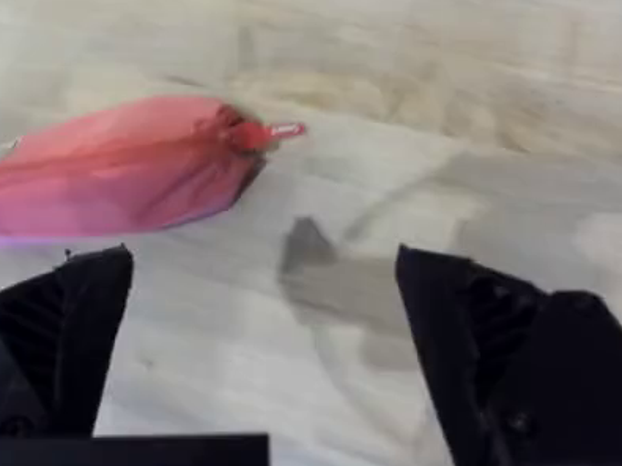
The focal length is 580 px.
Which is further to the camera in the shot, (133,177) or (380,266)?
(380,266)

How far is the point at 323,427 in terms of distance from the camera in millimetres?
403

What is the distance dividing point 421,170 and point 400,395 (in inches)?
5.93

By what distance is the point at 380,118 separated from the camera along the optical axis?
387mm

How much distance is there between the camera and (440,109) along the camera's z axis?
0.38 metres

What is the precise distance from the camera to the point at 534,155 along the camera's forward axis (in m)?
0.37

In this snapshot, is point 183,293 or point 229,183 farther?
point 183,293

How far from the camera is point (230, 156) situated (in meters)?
0.36

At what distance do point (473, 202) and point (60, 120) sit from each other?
1.002ft

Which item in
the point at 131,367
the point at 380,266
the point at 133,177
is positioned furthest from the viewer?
the point at 131,367

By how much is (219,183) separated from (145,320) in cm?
13.1

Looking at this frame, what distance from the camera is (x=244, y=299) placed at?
0.41 metres

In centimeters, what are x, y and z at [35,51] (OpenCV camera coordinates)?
(-21.3, -14.1, 42.6)

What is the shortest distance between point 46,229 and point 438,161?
263 mm

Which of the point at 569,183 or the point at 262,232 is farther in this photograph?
the point at 262,232

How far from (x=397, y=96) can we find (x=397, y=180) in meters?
0.06

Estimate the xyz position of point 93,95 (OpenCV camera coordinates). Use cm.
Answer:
(-16.4, -10.4, 42.0)

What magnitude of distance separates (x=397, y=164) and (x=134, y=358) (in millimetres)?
238

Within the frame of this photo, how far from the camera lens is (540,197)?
374mm

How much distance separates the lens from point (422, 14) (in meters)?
0.38

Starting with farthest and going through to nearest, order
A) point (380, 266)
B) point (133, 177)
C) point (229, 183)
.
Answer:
point (380, 266)
point (229, 183)
point (133, 177)

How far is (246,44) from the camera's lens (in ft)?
1.31

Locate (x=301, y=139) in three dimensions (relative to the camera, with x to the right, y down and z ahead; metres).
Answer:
(-0.007, -0.065, 0.396)
